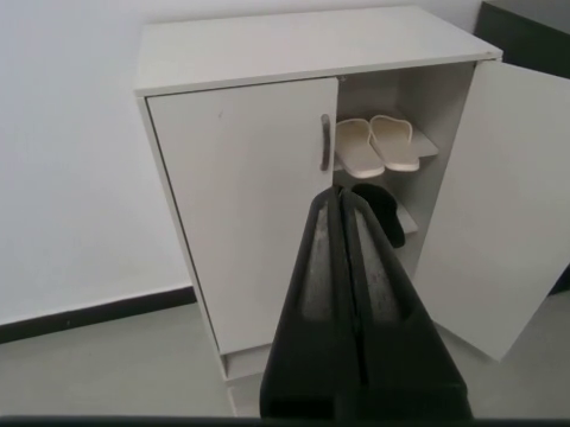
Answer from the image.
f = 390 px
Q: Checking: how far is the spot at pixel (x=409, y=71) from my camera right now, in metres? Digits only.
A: 0.731
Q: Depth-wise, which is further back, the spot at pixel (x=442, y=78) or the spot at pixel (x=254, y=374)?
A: spot at pixel (x=254, y=374)
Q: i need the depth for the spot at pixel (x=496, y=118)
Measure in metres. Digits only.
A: 0.540
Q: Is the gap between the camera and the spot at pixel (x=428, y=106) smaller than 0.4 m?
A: No
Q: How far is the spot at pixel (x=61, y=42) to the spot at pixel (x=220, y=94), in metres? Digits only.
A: 0.343
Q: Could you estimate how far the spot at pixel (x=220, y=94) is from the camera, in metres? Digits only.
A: 0.446
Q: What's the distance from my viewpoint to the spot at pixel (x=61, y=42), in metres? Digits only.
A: 0.615
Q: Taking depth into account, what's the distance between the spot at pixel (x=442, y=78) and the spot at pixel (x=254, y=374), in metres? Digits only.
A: 0.743
